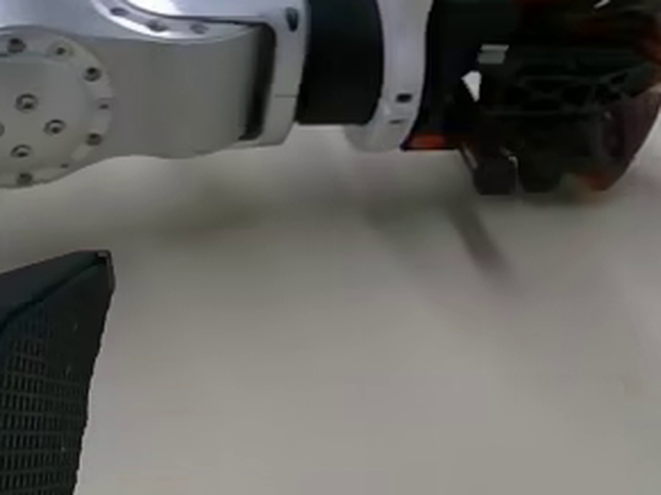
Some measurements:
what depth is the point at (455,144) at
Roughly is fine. The depth is 32 centimeters.
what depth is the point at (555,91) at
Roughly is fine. The depth is 30 centimeters.
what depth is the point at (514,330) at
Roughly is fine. The depth is 30 centimeters.
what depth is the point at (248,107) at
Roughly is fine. The depth is 27 centimeters.
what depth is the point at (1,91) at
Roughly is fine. The depth is 23 centimeters.
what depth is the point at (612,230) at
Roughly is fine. The depth is 34 centimeters.
